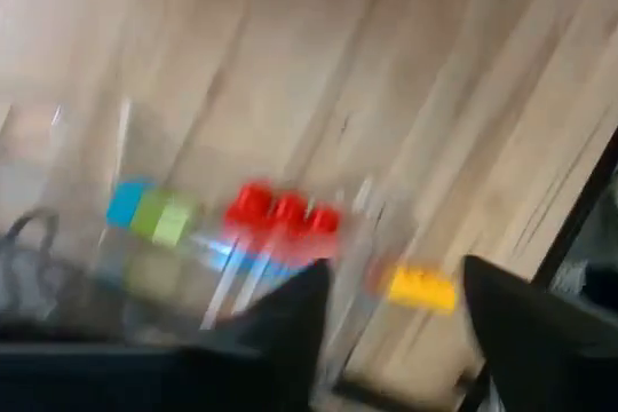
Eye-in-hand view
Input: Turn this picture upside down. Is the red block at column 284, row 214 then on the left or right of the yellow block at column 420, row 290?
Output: right
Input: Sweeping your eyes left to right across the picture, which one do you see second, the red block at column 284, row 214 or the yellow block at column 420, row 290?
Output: the yellow block
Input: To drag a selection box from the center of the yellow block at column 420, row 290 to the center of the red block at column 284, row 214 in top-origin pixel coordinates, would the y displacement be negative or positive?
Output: negative
